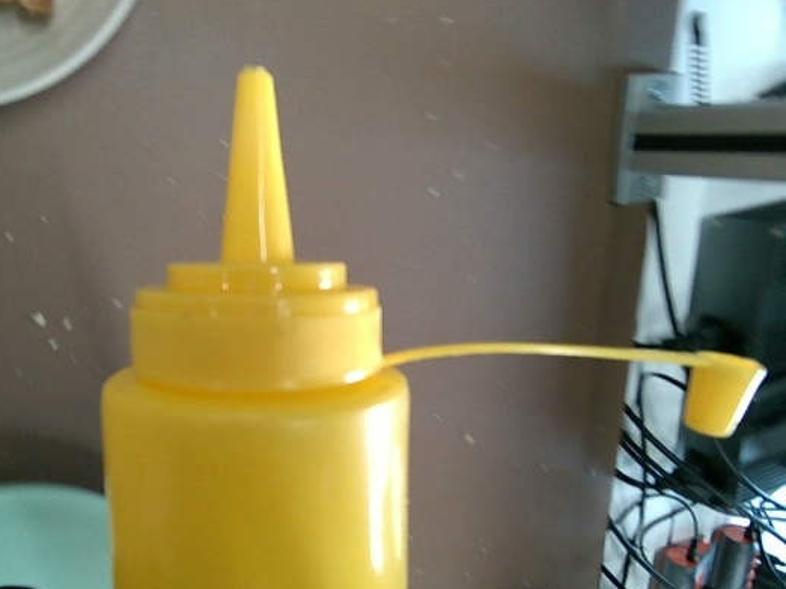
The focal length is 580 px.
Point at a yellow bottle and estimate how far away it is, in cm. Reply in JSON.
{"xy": [253, 419], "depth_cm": 7.7}
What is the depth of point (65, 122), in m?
0.266
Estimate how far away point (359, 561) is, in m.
0.088
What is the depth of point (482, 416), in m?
0.420
